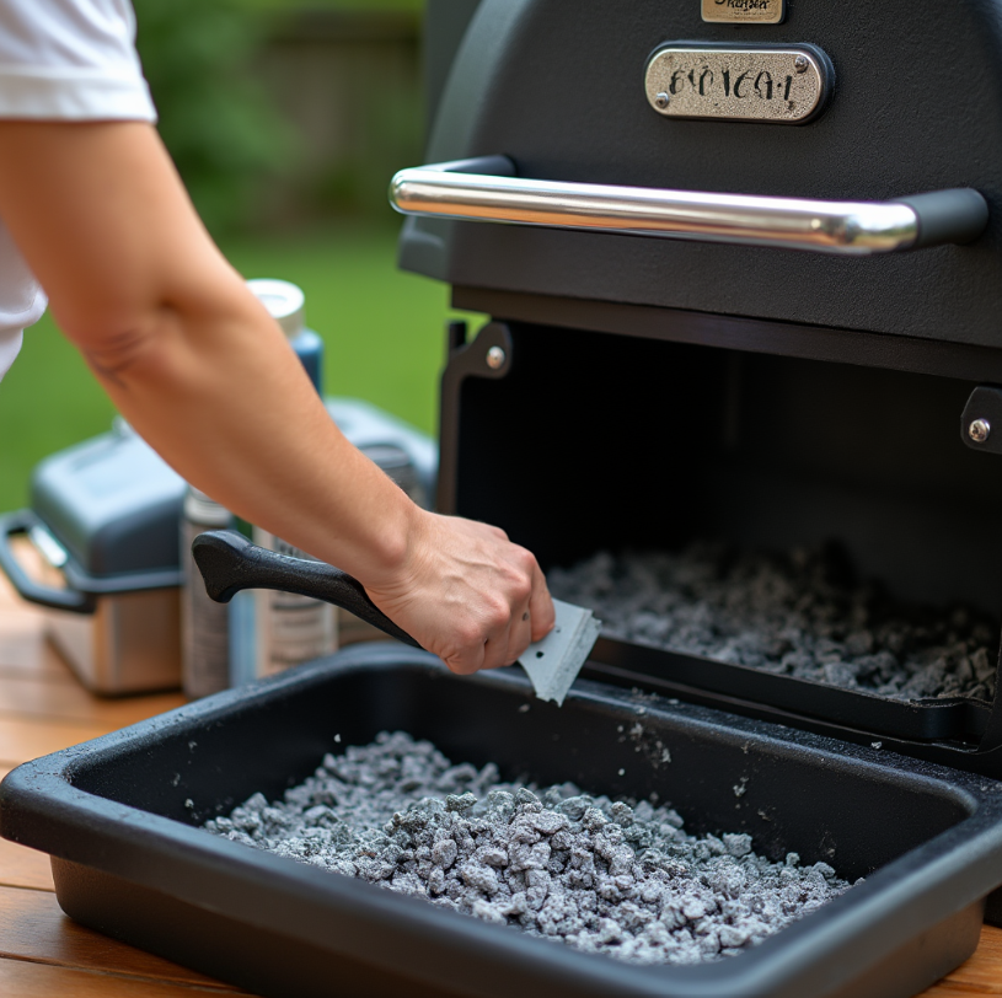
1. Estimate how far from the lens the aerosol spray can @ (x=263, y=609) is. [cm] Reply in plain English.
I'd say 161 cm.
2. Which one is deeper in the image, the gray bottle cap or the ash pile in pan @ (x=535, y=856)? Reply in plain English.
The gray bottle cap is the more distant one.
3. How long is the putty knife, measured along its longest visible side in cm? Reply in plain English.
That's around 25 cm.
4. Longest visible extent of the ash pile in pan @ (x=535, y=856) in cm? Reply in plain English.
About 37 cm, I think.
